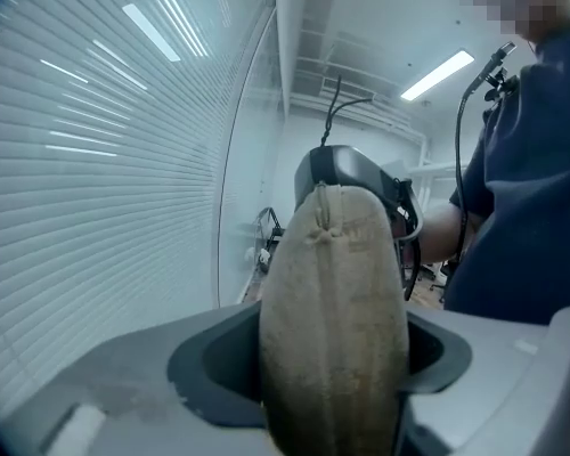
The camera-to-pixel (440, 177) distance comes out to 254 cm.
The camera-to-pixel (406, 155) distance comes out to 308 cm.
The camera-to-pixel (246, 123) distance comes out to 109 cm.
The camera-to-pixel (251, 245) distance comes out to 212 cm.
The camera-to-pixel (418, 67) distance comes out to 148 cm.
